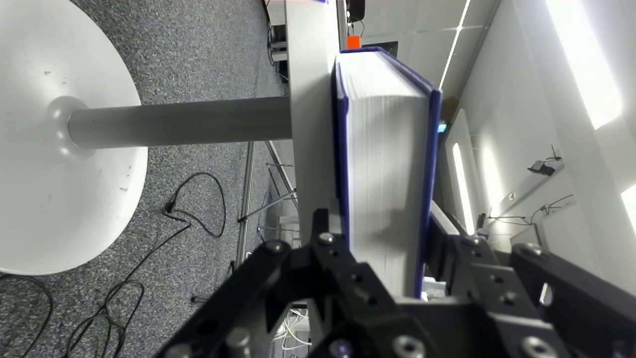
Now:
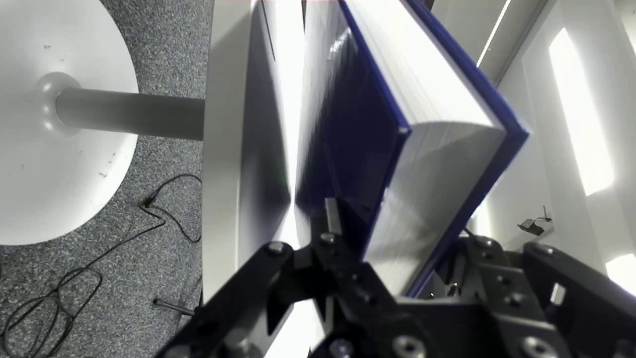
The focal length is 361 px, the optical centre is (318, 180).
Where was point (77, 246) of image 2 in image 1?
[114, 262]
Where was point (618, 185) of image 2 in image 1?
[627, 114]
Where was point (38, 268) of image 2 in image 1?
[84, 289]
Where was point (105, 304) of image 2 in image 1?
[149, 310]
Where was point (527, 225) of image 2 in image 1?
[537, 167]
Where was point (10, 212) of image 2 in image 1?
[48, 242]
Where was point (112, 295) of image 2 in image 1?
[153, 301]
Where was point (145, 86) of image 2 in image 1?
[145, 93]
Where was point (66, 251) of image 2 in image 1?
[105, 268]
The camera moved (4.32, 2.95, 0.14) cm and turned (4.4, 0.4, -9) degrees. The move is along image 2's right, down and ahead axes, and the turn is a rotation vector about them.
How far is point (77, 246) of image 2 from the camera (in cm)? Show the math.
In image 1: (114, 262)
Lens distortion: small
Without the rotation = (114, 262) rotated by (-4.4, -0.4, 9) degrees = (94, 258)
Disparity in x = 94 − 77 = 17 px
Pixels from centre = 94 − 318 = -224 px
Depth = (focal length × move right − pixels from centre × move ahead) ÷ disparity = (361 × 4.32 − (-224) × 0.14) ÷ 17 = (1559.52 − (-31.36)) ÷ 17 = 1590.88 ÷ 17 = 93.6 cm
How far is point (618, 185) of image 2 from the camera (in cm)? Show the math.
In image 1: (627, 114)
Lens distortion: small
Without the rotation = (627, 114) rotated by (-4.4, -0.4, 9) degrees = (625, 191)
Disparity in x = 625 − 618 = 7 px, too small to triangulate
Depth ≈ 227.1 cm
